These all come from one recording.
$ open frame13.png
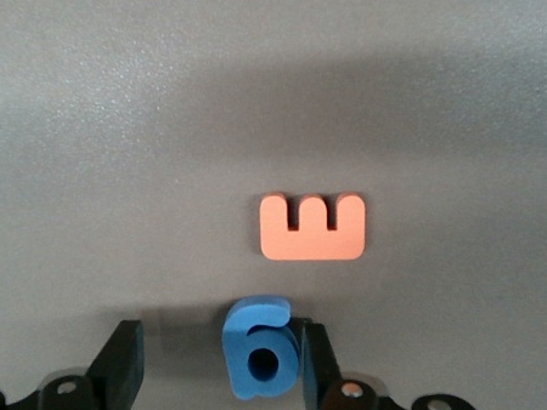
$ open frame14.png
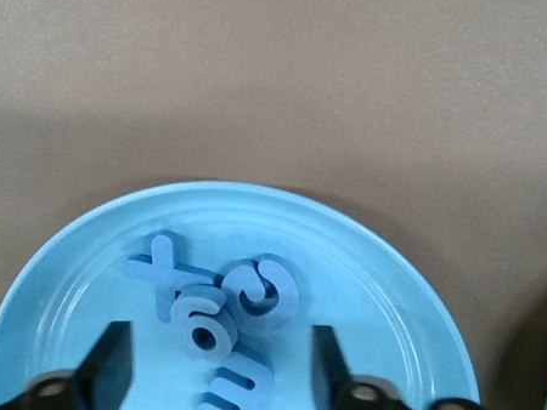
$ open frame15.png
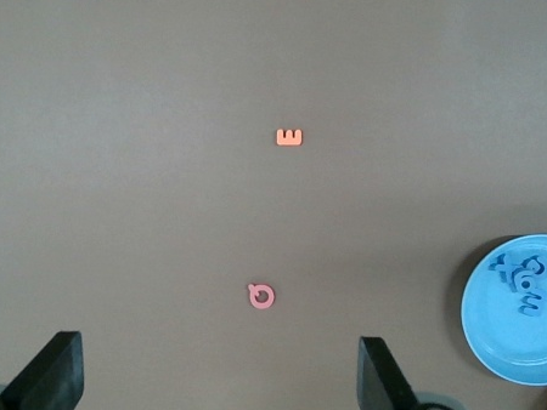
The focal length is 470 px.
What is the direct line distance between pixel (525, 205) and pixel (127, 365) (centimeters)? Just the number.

57.6

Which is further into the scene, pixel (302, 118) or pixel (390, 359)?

pixel (302, 118)

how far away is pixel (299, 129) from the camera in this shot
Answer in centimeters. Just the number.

61.9

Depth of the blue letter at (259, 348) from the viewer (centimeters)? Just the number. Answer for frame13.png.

16.1

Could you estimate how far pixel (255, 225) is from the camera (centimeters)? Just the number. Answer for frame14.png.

18.6

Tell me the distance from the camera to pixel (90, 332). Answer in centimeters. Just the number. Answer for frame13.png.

16.1

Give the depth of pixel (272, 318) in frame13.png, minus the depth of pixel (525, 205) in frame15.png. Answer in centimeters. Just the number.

-48.3

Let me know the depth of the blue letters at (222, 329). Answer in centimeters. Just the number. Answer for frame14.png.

18.6

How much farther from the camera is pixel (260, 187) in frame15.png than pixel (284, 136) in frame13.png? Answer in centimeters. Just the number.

47.9

